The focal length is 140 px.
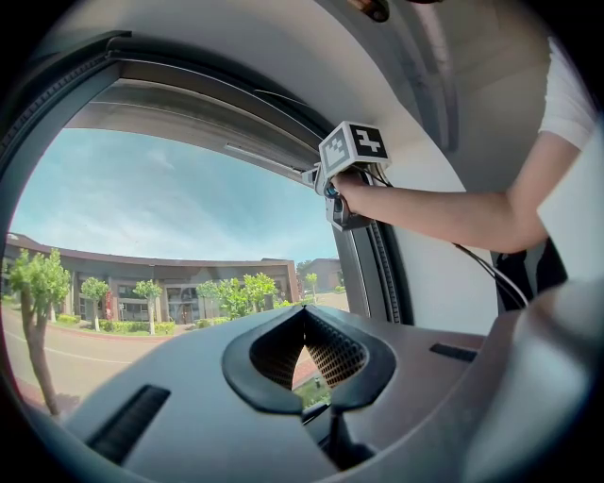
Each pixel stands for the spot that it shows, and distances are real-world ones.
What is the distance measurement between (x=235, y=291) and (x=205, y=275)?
79 millimetres

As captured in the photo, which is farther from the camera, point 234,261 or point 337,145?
point 234,261

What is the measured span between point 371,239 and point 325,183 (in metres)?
0.27

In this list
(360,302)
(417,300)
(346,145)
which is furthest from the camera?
(360,302)

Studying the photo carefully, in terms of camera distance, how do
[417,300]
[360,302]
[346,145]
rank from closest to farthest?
[346,145] < [417,300] < [360,302]

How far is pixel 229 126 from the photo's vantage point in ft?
1.07

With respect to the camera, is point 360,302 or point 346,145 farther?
point 360,302

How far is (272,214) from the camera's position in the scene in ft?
1.35

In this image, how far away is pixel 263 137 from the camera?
0.40 m

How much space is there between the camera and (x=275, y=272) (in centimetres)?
37.7

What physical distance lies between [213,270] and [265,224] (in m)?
0.18

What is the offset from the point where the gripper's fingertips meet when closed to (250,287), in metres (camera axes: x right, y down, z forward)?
(-0.140, 0.066, 0.222)

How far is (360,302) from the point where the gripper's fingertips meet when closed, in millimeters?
380

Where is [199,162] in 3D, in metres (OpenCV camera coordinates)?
(-0.269, -0.198, 0.295)

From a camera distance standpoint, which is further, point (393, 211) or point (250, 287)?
point (250, 287)

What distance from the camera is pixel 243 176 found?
37.5cm

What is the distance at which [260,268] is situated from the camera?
1.177 feet

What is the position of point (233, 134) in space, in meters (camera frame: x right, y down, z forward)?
(-0.208, -0.312, 0.343)

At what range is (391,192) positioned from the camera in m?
0.19

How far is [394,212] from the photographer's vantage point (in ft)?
0.61

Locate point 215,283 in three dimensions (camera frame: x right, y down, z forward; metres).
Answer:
(-0.201, 0.102, 0.289)

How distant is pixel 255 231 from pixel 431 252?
460mm

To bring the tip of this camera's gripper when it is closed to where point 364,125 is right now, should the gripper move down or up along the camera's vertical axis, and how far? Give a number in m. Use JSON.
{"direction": "up", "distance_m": 0.213}

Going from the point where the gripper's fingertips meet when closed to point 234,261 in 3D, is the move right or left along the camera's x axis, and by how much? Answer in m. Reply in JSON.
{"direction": "left", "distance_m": 0.175}

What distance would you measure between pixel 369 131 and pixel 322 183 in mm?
106

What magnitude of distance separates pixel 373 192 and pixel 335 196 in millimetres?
62

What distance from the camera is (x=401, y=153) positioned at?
34.5 cm
